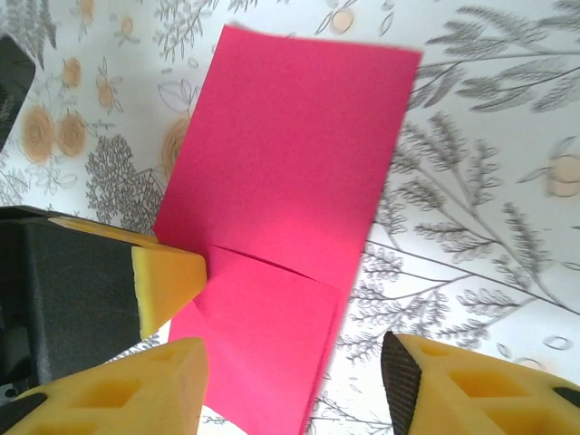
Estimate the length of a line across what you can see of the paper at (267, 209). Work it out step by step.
Real size ~ 18.8 cm
Endpoints: (208, 404), (319, 40)
Apparent size = sqrt((319 - 208)**2 + (404 - 40)**2) = 381 px
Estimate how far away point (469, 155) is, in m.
0.125
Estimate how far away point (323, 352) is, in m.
0.156
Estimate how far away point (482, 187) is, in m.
0.124
